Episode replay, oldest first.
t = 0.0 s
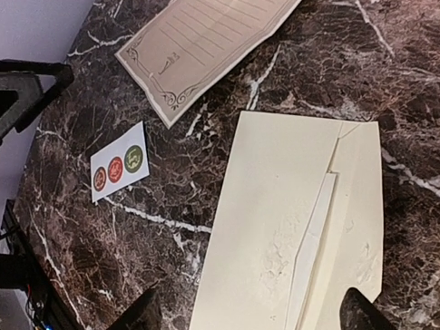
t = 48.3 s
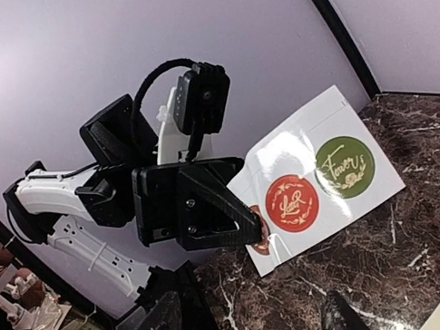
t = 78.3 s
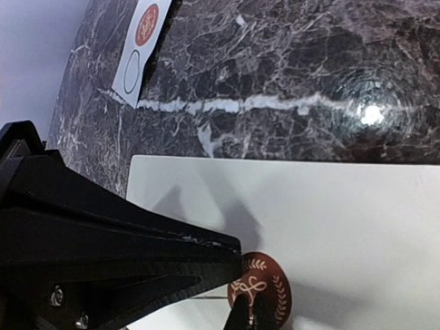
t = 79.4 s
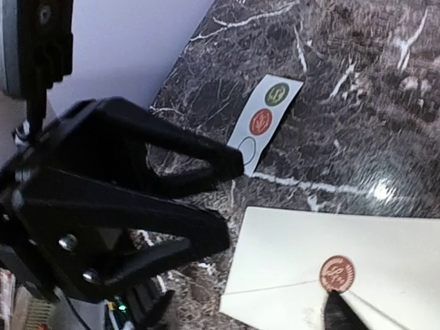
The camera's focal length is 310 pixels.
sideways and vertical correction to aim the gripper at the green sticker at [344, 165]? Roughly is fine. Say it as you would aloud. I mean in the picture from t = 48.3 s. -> Right by five centimetres; up by one centimetre
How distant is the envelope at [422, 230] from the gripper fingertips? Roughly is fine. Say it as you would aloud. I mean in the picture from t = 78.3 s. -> Six centimetres
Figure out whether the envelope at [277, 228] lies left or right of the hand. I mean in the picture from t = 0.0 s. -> Right
